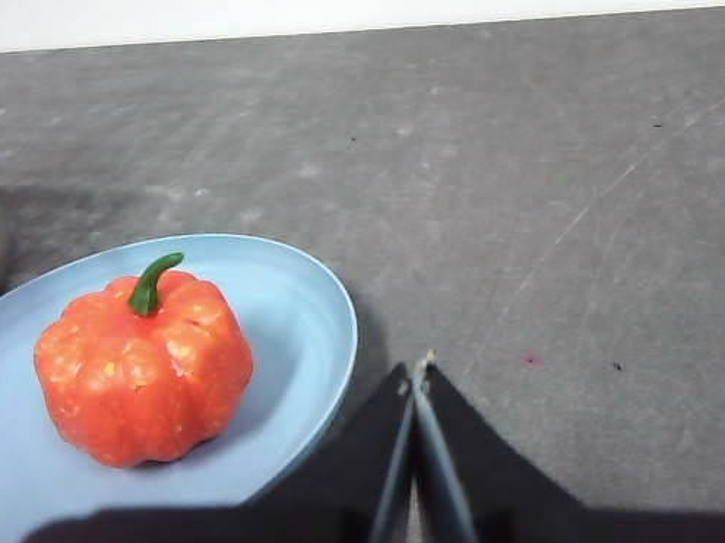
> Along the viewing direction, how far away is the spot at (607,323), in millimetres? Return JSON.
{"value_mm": 304}
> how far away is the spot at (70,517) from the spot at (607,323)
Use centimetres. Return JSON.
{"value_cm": 23.9}
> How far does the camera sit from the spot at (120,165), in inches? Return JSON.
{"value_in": 20.5}
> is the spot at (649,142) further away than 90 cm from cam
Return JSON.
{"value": false}
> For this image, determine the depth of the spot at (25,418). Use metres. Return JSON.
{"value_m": 0.308}
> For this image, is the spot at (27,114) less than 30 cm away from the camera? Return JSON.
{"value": false}
